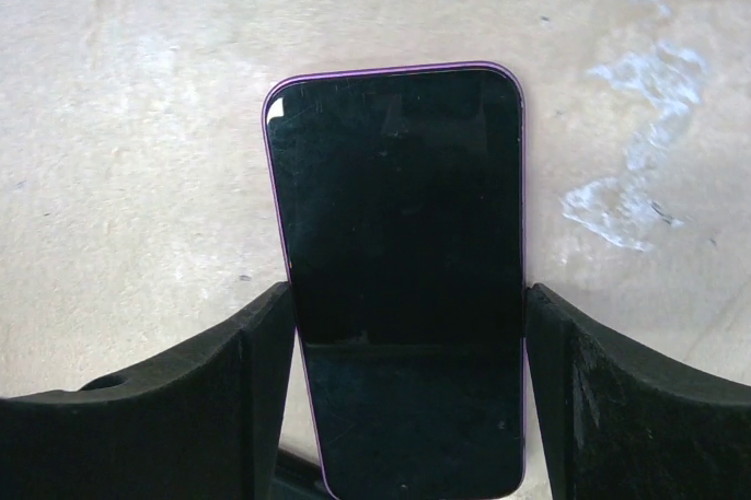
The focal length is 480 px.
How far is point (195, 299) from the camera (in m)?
0.154
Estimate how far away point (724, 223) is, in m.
0.145
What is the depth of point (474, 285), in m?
0.142
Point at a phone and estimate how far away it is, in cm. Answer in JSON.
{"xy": [396, 141], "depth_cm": 12.8}
